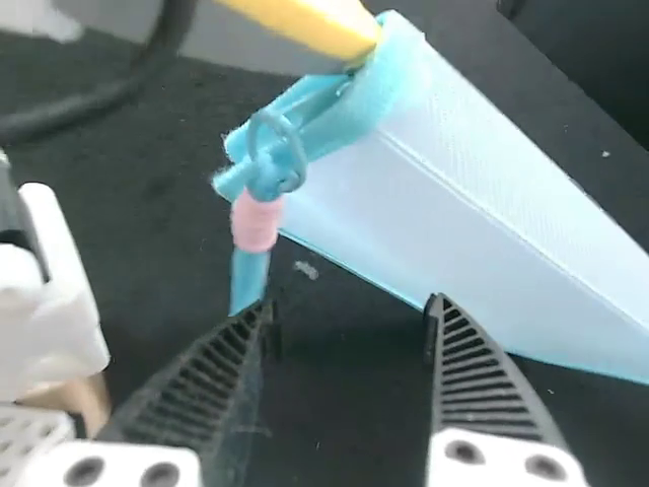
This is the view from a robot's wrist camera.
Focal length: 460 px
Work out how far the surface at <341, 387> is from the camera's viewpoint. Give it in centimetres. 23.7 cm
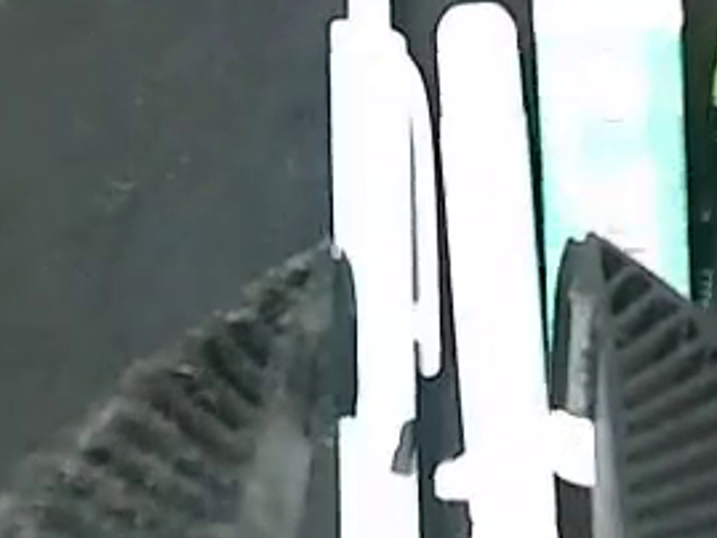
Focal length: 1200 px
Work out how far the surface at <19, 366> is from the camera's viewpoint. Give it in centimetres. 17.7 cm
